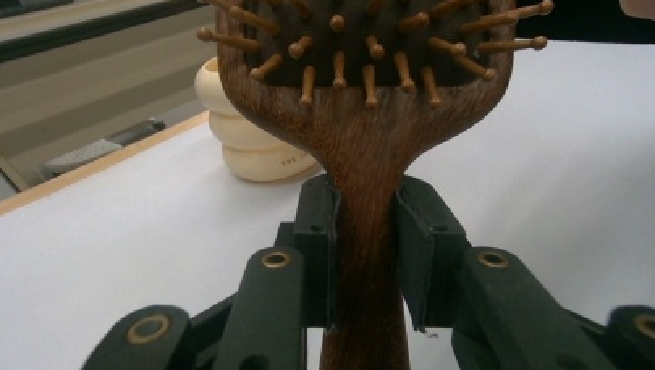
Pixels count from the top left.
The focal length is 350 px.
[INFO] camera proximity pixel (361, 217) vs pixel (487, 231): pixel (361, 217)
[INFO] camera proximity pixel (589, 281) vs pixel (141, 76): pixel (589, 281)
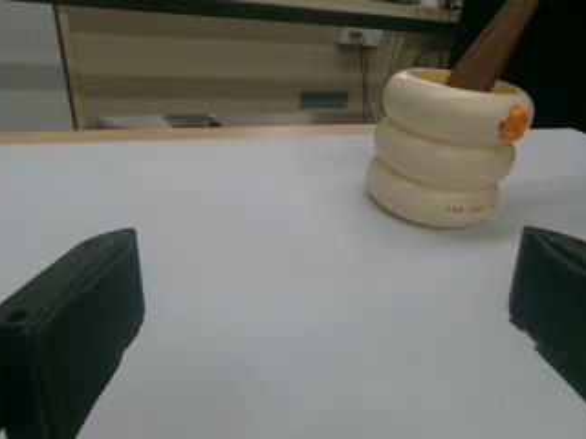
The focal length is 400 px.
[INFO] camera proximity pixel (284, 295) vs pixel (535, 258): pixel (535, 258)
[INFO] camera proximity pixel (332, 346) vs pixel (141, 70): pixel (332, 346)
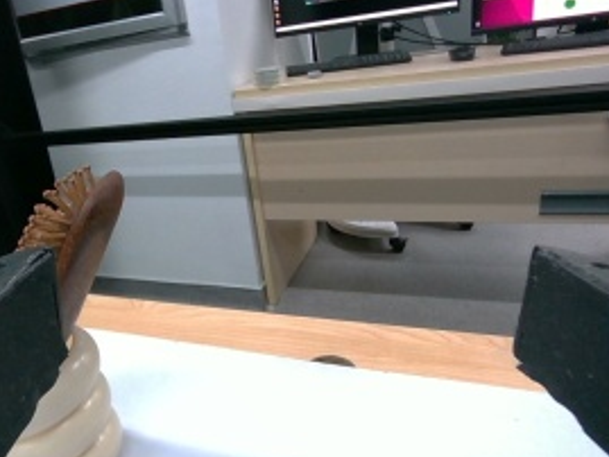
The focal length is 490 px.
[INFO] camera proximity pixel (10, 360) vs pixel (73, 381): pixel (10, 360)
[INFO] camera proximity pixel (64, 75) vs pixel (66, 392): pixel (66, 392)
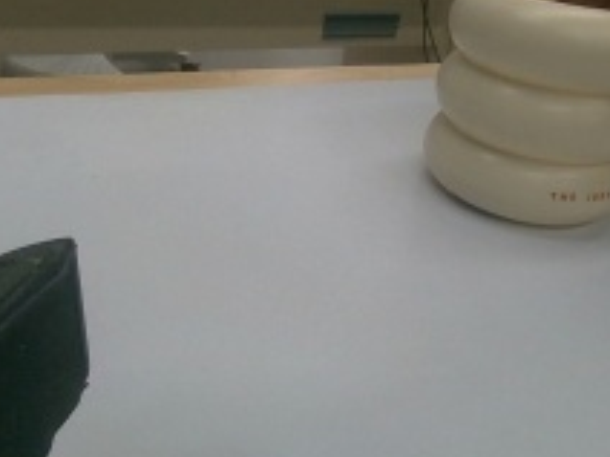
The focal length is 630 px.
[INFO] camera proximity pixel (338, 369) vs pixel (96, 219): pixel (338, 369)
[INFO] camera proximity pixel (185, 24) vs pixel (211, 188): pixel (211, 188)
